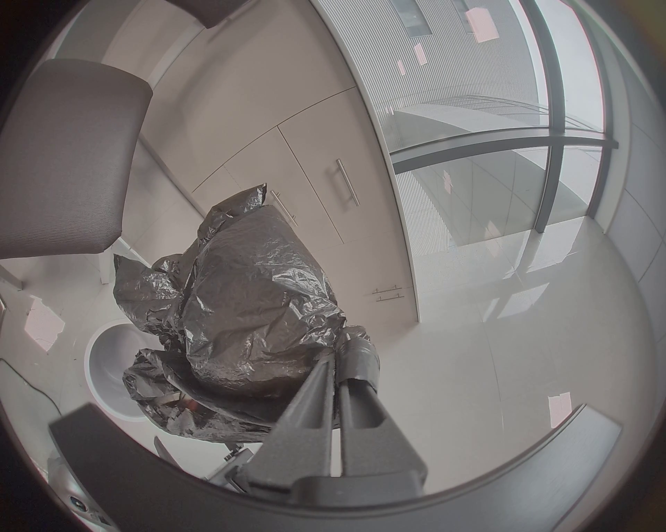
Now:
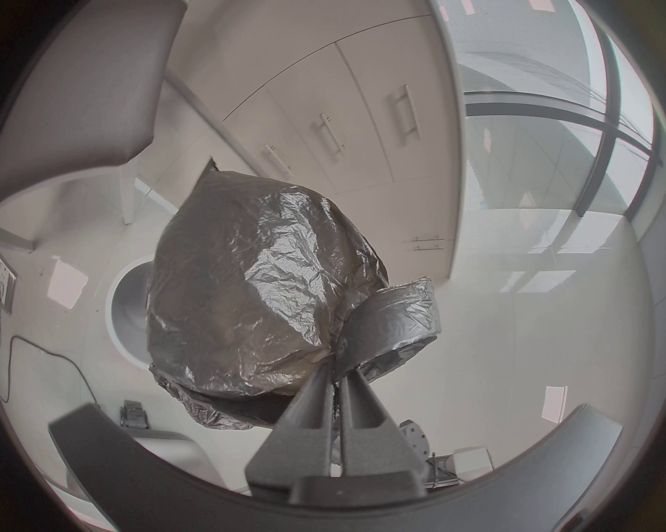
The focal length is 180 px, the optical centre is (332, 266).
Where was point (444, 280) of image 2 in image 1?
[413, 324]
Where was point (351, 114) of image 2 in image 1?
[297, 189]
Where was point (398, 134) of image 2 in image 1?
[339, 202]
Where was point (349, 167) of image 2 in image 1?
[302, 233]
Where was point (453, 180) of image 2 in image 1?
[396, 235]
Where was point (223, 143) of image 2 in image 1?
[194, 212]
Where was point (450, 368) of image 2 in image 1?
[432, 410]
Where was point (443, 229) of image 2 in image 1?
[399, 278]
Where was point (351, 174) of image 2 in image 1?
[304, 239]
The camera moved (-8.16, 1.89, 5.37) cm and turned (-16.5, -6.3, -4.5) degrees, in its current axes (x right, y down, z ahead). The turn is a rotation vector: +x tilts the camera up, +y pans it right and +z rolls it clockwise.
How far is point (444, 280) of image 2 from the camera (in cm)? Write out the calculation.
Match in image 1: (413, 324)
Lens distortion: too large to triangulate
Estimated depth ≈ 105.3 cm
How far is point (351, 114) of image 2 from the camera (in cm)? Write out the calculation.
Match in image 1: (297, 189)
Lens distortion: too large to triangulate
Estimated depth ≈ 39.2 cm
